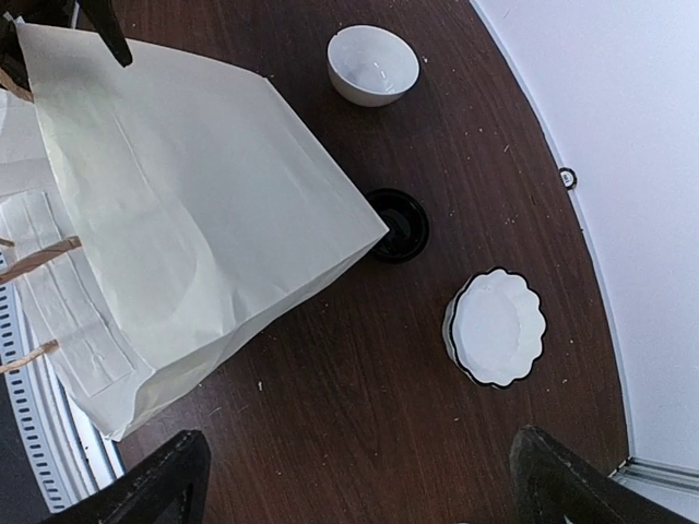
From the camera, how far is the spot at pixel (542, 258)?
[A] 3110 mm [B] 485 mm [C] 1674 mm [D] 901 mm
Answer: [B]
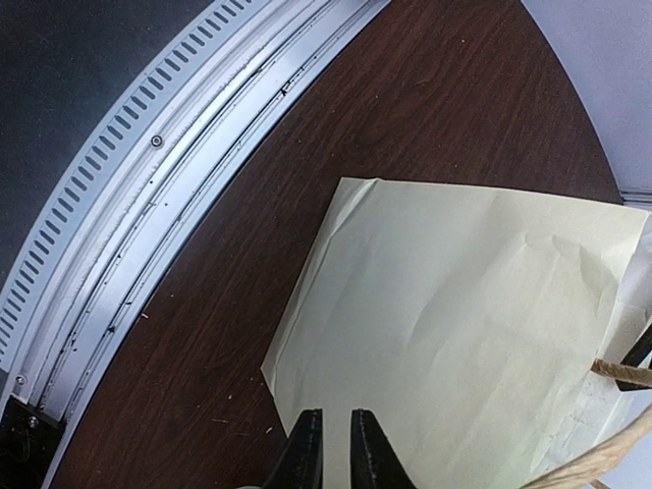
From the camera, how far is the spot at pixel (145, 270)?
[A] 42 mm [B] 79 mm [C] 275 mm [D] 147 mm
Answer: [C]
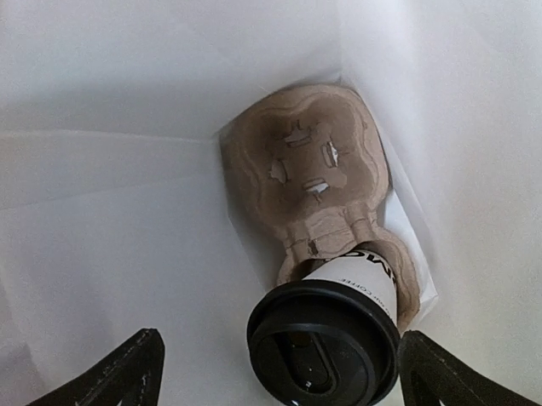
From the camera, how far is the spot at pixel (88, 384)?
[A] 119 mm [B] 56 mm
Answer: [B]
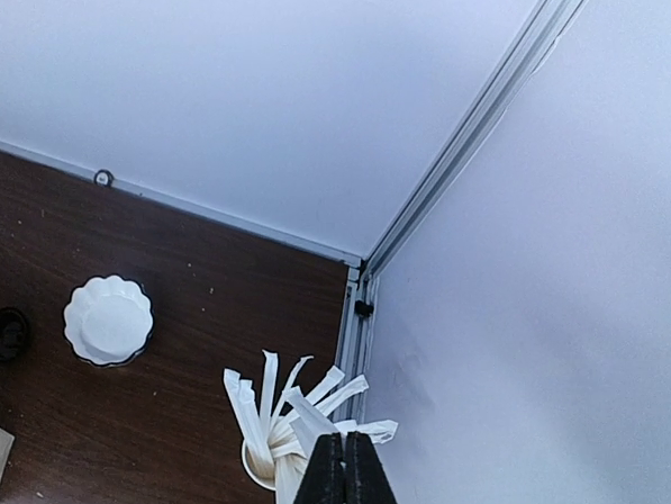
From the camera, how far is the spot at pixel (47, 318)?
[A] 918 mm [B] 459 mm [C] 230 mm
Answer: [B]
